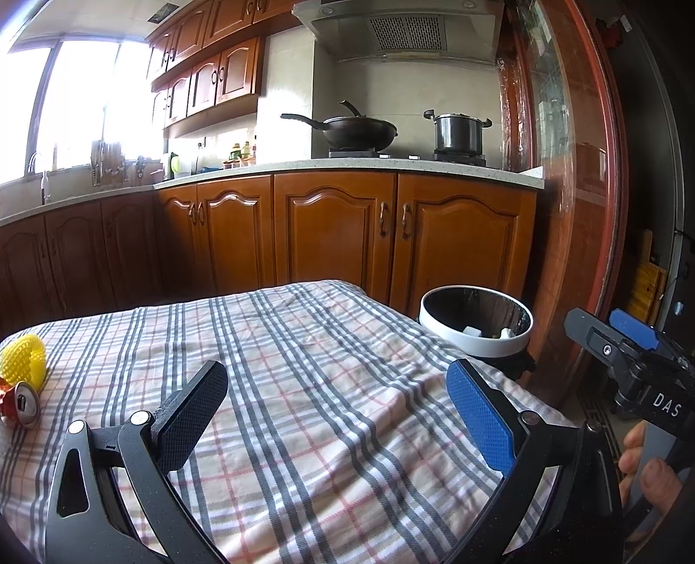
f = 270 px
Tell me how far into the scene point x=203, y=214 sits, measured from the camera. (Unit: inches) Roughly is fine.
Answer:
Approximately 44 in.
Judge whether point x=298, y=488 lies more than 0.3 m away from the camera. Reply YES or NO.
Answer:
NO.
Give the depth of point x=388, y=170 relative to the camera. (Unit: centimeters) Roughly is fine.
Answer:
76 cm from the camera.
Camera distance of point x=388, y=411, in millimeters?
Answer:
That's 224 mm.
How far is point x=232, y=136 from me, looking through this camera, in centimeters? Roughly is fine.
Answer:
The camera is 155 cm from point x=232, y=136.
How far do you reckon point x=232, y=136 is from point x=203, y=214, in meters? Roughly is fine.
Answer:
Approximately 0.82 m.
